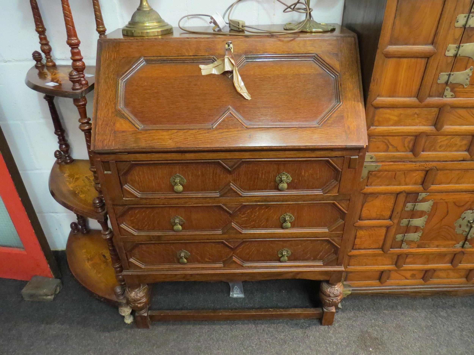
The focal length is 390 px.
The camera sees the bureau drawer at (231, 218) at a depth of 1.174 meters.
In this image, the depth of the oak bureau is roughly 1.067 meters.
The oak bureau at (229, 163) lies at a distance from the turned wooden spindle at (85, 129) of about 0.413 meters.
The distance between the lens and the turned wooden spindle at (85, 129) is 1.078 meters.
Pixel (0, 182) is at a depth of 1.357 meters.
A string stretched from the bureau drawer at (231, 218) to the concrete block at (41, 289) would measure 0.883 meters.
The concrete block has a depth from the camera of 1.516 meters.
